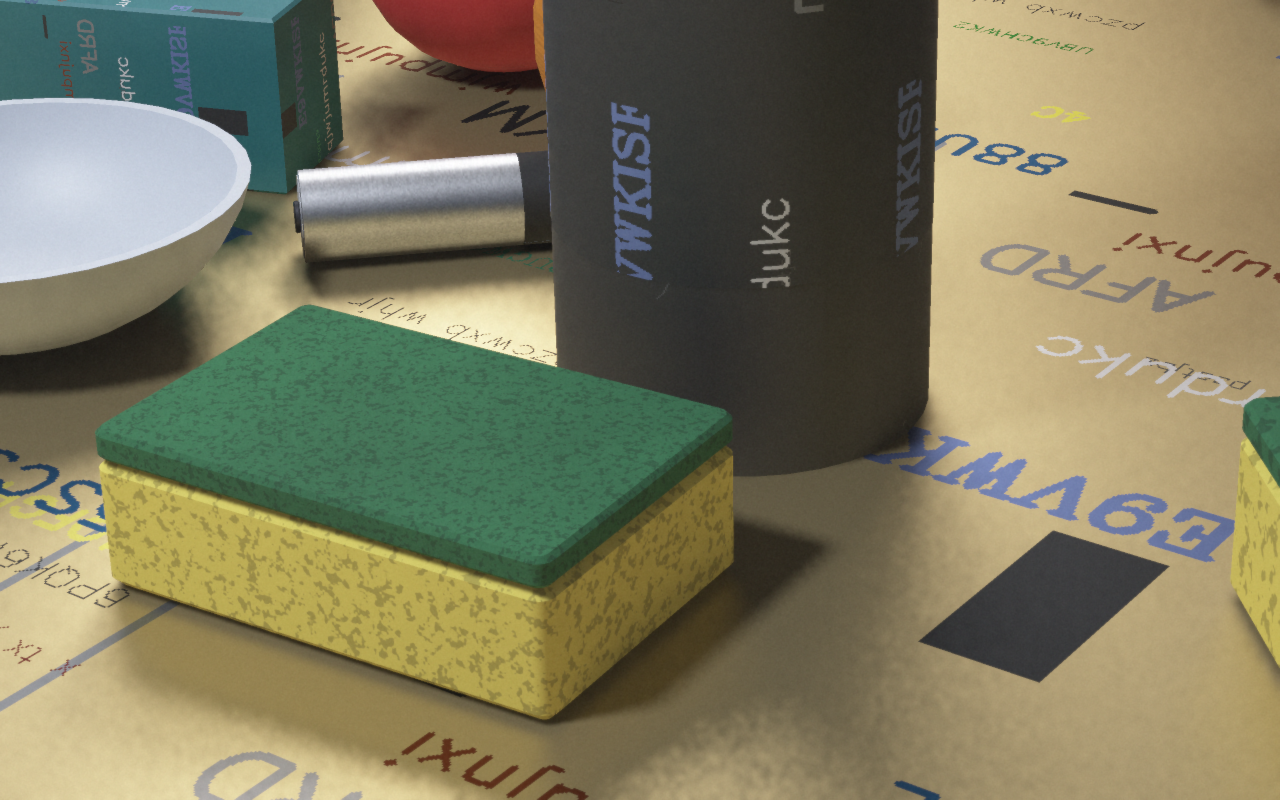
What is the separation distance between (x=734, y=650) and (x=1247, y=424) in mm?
97

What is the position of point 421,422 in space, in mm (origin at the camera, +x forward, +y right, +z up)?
(523, -39, -4)

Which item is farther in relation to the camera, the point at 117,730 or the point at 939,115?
the point at 939,115

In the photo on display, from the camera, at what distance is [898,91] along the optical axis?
548 millimetres

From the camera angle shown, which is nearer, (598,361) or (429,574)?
(429,574)

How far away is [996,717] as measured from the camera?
49.1 centimetres

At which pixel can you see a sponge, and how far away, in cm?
(421, 504), 49.5 cm

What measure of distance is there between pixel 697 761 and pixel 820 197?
11.9 cm

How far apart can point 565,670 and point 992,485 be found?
0.370 feet

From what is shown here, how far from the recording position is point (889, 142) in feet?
1.81

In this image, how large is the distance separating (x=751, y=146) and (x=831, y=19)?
2.7cm

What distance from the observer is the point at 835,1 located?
53.1cm

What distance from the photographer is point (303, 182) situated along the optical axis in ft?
2.15

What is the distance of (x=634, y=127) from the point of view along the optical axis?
544 mm

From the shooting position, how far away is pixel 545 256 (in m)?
0.67

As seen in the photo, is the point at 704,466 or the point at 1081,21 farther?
the point at 1081,21

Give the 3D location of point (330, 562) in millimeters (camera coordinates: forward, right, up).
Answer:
(503, -53, -28)

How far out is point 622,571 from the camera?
50.0 centimetres
